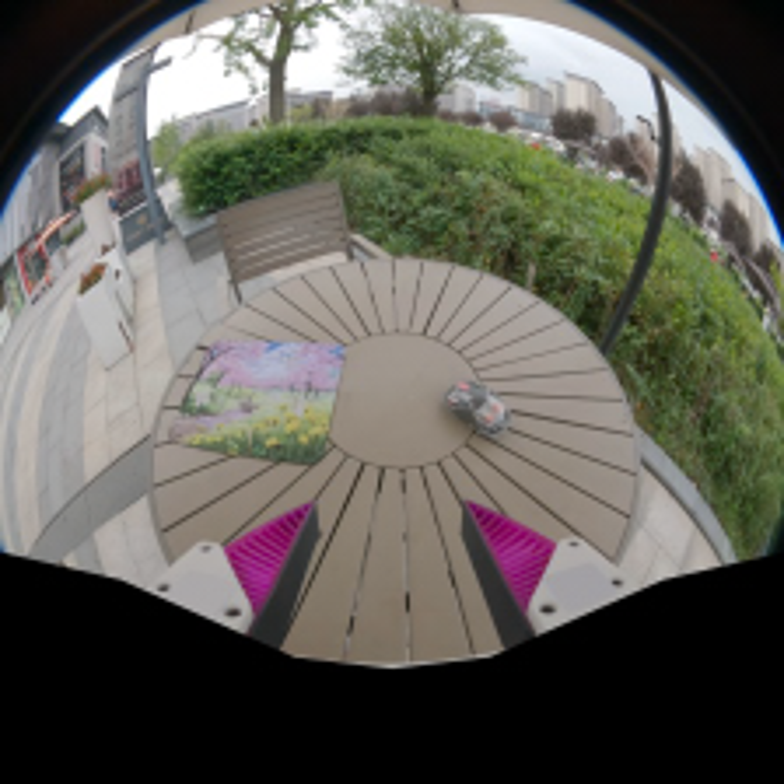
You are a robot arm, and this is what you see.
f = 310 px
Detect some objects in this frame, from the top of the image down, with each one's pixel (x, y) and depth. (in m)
brown slatted chair: [295, 225]; 0.990 m
small grey toy car: [467, 400]; 0.418 m
floral placemat: [250, 400]; 0.431 m

